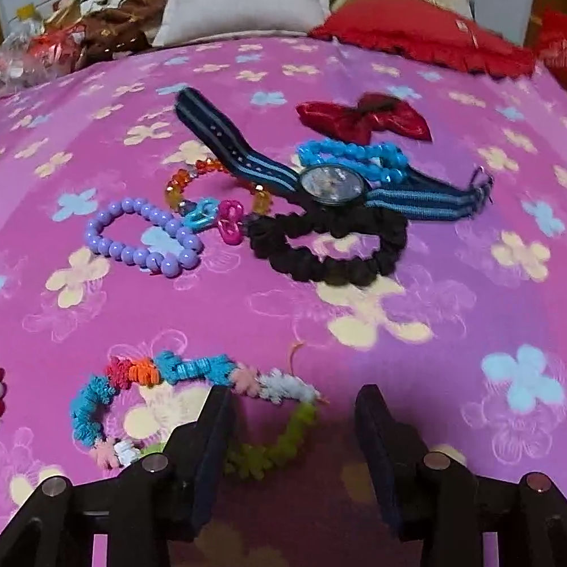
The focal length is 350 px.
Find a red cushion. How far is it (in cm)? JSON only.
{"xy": [413, 28], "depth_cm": 39.8}
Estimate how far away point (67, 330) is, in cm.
14.7
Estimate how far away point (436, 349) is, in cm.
13.9
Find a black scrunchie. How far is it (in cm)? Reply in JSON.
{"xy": [267, 233], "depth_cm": 16.2}
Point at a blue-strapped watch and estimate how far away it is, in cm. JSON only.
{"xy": [422, 197], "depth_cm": 17.9}
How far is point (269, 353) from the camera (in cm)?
14.0
